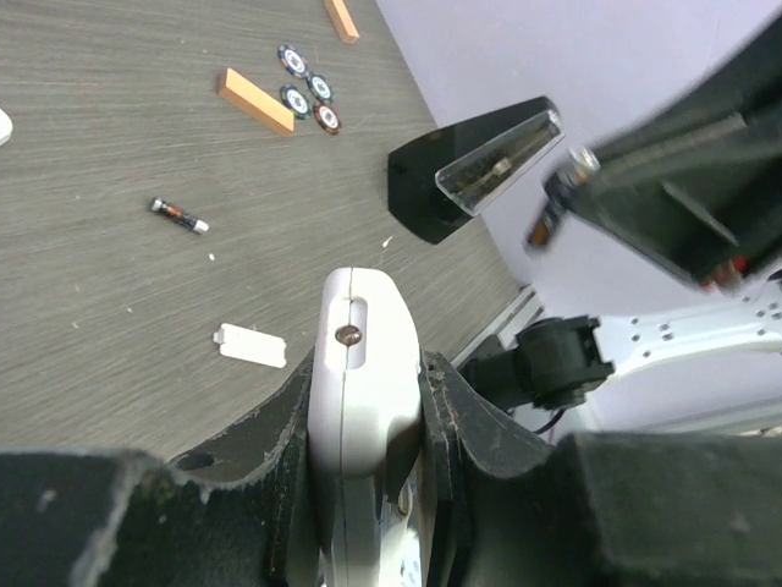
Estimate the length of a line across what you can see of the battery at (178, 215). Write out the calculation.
Physical span ~ 4.2 cm
Opposite edges: (151, 202), (207, 229)
Span in pixels = sqrt((207 - 151)**2 + (229 - 202)**2) = 62 px
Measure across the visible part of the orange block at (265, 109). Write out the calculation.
Physical span ~ 7.7 cm
Opposite edges: (220, 77), (292, 128)
Span in pixels = sqrt((292 - 220)**2 + (128 - 77)**2) = 88 px
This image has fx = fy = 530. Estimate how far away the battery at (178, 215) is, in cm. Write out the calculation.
Distance = focal length * physical span / span in pixels = 530 * 4.2 / 62 = 35.9 cm
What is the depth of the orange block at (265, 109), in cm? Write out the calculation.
Distance = focal length * physical span / span in pixels = 530 * 7.7 / 88 = 46.4 cm
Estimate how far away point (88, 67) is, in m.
0.372
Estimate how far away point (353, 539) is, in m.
0.099
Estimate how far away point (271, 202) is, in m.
0.468
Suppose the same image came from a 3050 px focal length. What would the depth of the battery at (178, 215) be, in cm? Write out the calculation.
Distance = focal length * physical span / span in pixels = 3050 * 4.2 / 62 = 206.6 cm
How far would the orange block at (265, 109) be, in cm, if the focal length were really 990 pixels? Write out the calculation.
Distance = focal length * physical span / span in pixels = 990 * 7.7 / 88 = 86.6 cm
